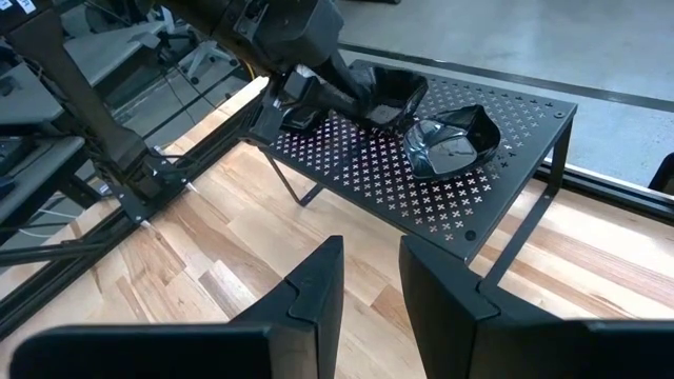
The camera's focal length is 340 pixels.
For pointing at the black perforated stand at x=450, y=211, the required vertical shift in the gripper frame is down.
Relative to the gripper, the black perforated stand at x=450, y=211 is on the right.
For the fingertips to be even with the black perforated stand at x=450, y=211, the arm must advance 7.6 in.
